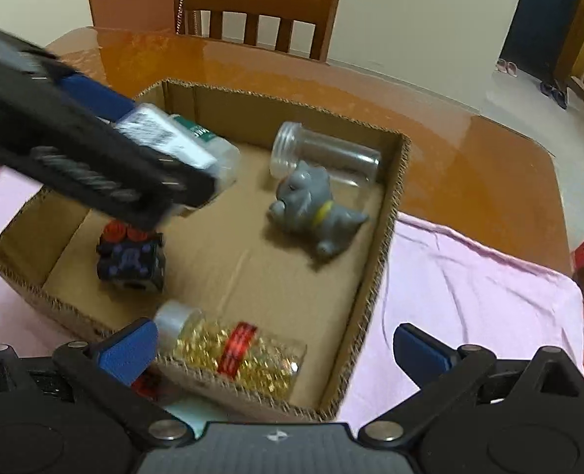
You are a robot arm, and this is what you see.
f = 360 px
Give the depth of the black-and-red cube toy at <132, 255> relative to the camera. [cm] 24 cm
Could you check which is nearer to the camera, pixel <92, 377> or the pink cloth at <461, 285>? pixel <92, 377>
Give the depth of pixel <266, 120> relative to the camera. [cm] 33 cm
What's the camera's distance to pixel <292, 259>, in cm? 28 cm
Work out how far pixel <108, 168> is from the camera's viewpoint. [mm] 91 mm
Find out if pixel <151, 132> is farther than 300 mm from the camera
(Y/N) N
